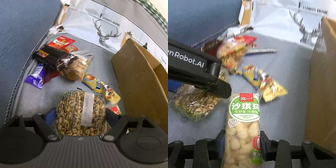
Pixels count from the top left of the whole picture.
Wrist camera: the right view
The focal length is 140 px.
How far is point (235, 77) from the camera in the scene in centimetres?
27.6

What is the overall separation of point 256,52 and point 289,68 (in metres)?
0.093

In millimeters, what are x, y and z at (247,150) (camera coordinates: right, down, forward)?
(-3, 56, 110)

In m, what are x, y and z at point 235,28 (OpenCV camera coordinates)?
(-0.056, -0.206, 0.478)

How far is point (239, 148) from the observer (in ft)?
0.362

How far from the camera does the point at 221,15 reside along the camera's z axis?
0.387 m

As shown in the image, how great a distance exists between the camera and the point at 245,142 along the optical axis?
11.5 cm

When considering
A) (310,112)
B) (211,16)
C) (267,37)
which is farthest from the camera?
(267,37)

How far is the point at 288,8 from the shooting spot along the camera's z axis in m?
0.507

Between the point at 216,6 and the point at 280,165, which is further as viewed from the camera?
the point at 216,6

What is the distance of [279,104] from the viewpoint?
23.5 cm

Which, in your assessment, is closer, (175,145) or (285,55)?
(175,145)

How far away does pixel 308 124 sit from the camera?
7.36 inches

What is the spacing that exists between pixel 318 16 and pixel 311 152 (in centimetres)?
55.9

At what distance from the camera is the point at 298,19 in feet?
1.660

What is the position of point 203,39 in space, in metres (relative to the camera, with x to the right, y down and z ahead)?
(-0.126, -0.122, 0.342)

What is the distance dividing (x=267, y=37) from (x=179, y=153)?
0.449 m

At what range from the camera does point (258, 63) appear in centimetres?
32.3

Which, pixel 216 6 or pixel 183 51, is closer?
pixel 183 51

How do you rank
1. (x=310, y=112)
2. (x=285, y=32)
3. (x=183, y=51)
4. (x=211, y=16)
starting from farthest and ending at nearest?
(x=285, y=32) → (x=211, y=16) → (x=310, y=112) → (x=183, y=51)

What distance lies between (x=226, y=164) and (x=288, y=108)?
157mm

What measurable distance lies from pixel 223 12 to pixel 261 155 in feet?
1.358
